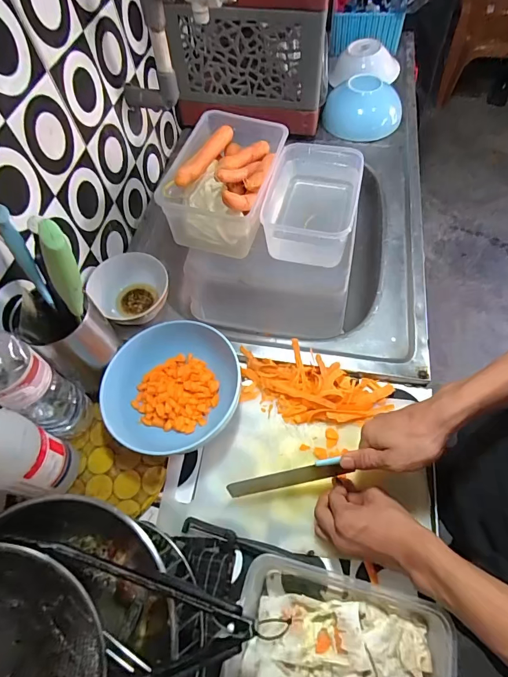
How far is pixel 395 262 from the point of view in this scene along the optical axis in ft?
2.05

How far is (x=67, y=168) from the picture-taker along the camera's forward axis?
1.610 ft

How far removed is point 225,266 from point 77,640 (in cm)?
47.6

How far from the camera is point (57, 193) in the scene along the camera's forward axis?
0.48 metres

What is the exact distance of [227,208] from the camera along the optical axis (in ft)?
1.77

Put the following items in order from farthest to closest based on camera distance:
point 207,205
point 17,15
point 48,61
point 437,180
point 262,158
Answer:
1. point 437,180
2. point 262,158
3. point 207,205
4. point 48,61
5. point 17,15

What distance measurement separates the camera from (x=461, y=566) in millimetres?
341

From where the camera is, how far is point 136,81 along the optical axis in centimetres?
61.1

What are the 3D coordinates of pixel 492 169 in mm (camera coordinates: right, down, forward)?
(1215, -865, 1870)

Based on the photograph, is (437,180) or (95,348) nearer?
(95,348)

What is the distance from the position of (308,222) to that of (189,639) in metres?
0.54

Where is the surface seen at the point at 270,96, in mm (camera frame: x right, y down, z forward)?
(33, -464, 716)

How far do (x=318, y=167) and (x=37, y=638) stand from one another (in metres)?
0.71

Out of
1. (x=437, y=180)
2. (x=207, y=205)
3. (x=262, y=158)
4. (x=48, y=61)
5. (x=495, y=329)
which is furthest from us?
(x=437, y=180)

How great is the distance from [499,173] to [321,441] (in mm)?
2033

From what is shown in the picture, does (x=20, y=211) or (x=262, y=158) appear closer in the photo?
(x=20, y=211)

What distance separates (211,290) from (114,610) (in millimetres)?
420

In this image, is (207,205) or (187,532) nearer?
(187,532)

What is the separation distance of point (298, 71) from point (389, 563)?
768 mm

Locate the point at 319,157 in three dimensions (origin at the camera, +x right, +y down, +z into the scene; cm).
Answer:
(11.2, -31.0, 63.9)

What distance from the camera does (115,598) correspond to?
0.41 meters

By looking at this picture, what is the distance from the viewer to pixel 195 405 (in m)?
0.52

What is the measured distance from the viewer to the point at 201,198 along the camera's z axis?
0.58m
